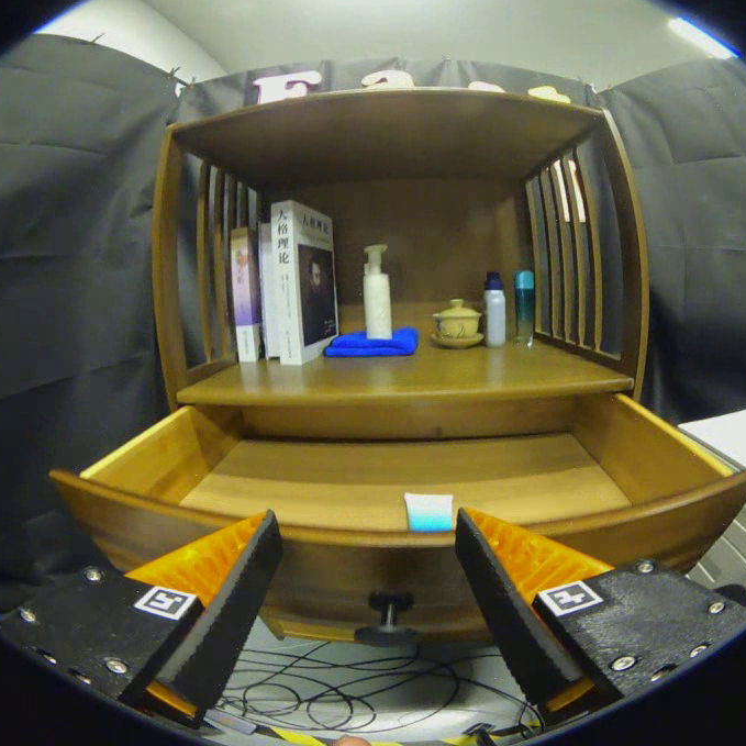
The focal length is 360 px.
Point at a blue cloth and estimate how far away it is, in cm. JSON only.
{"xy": [351, 343], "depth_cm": 55.0}
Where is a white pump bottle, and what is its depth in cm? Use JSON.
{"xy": [376, 280], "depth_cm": 55.8}
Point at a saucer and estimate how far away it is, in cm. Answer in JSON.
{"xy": [444, 341], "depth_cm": 55.9}
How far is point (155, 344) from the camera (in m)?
0.91
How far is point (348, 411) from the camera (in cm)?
46.7
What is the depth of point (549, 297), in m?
0.55
